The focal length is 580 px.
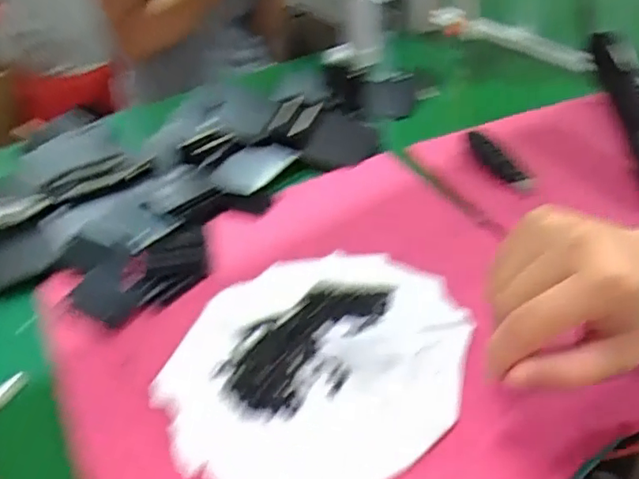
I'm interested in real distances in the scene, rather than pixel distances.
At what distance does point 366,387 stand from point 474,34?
62.6cm

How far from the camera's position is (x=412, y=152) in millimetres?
557

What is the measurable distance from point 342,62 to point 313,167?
0.889ft

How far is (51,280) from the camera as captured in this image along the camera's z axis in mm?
451

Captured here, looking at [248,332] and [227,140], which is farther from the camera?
[227,140]

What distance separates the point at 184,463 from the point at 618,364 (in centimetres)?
22.6

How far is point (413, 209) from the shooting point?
0.481 meters

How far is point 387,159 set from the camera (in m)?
0.538

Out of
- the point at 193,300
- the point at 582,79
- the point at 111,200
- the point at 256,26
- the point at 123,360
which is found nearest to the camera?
the point at 123,360

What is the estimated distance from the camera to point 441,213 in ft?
1.563

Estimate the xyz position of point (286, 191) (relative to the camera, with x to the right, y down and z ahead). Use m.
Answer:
(-0.029, -0.043, 0.518)

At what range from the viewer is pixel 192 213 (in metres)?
0.497

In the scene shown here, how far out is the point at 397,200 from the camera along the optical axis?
1.620 ft

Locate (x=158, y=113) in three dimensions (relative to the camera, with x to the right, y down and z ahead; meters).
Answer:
(-0.183, -0.145, 0.672)

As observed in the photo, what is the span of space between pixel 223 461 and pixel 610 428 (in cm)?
21.0

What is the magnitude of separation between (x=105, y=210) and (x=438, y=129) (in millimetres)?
368

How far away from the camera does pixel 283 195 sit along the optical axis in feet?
1.688

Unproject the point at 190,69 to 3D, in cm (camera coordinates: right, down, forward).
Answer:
(-22.6, -30.0, 102.9)

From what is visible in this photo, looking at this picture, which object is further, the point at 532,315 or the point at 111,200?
the point at 111,200

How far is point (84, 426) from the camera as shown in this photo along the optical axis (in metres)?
0.351

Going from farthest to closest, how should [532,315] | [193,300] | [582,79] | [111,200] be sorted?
[582,79], [111,200], [193,300], [532,315]

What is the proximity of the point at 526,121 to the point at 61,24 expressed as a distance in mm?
1490

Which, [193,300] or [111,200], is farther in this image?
[111,200]
